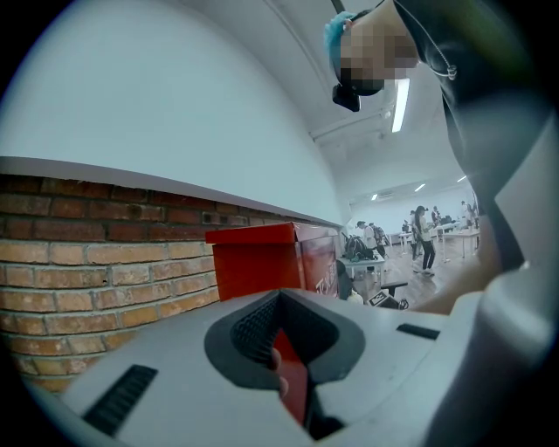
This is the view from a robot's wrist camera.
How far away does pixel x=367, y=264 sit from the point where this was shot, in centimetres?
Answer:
178.1
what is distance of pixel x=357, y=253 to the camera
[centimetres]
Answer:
211.2
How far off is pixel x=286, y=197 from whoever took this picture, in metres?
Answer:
0.734
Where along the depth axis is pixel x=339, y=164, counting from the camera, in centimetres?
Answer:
281.8
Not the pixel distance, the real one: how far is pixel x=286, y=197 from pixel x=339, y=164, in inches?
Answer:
110.3
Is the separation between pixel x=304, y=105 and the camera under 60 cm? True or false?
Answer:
false
